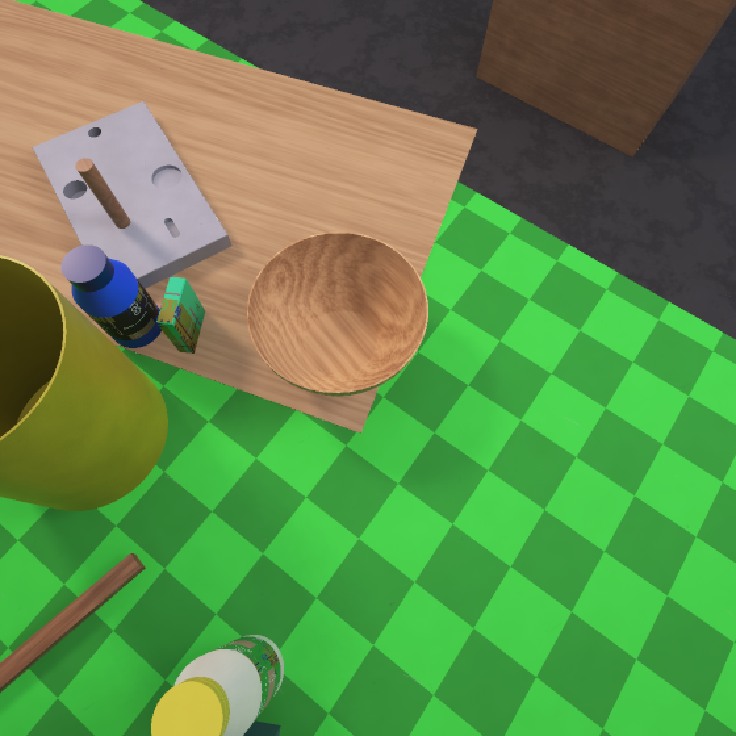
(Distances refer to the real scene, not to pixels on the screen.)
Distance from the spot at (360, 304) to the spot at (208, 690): 12 in
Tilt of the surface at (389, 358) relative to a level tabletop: 50°
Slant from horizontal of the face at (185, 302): 89°
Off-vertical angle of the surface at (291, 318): 42°
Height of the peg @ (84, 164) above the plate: 3 in
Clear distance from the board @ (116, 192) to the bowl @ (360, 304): 3 in
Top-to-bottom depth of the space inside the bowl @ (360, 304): 2 in
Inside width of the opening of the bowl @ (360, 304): 5 in
